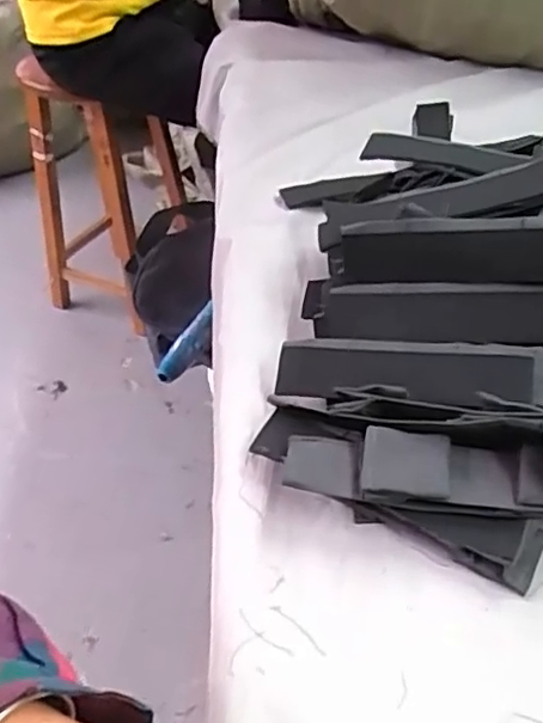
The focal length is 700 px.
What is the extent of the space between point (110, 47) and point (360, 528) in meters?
1.233

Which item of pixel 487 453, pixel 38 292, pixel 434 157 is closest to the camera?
pixel 487 453

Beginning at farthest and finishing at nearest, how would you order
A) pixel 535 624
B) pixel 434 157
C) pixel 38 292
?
pixel 38 292 → pixel 434 157 → pixel 535 624

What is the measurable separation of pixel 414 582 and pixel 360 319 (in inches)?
7.63

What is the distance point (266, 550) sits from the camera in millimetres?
443

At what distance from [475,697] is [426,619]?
49 mm

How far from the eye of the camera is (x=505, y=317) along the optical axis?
48.2 centimetres

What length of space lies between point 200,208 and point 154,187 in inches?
43.81

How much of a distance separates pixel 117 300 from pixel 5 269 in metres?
0.365

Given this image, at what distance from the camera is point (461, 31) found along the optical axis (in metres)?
1.010

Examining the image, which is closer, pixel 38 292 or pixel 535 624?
pixel 535 624

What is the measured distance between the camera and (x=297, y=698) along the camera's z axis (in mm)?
375

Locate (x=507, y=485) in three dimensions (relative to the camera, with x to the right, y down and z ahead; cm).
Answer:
(14.8, 7.8, 42.8)

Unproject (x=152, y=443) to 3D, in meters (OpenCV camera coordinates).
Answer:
(-0.235, 0.166, 1.480)

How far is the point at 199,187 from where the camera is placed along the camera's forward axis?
2.015 m

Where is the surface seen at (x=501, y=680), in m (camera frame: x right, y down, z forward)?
(0.125, 0.173, 0.373)

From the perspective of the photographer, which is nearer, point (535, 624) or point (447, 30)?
point (535, 624)

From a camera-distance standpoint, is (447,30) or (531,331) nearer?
(531,331)

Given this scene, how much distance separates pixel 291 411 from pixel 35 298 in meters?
1.539

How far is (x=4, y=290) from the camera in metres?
1.935

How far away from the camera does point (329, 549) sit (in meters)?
0.441

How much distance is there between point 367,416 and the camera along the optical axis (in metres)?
0.462

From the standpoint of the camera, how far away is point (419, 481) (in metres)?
0.425
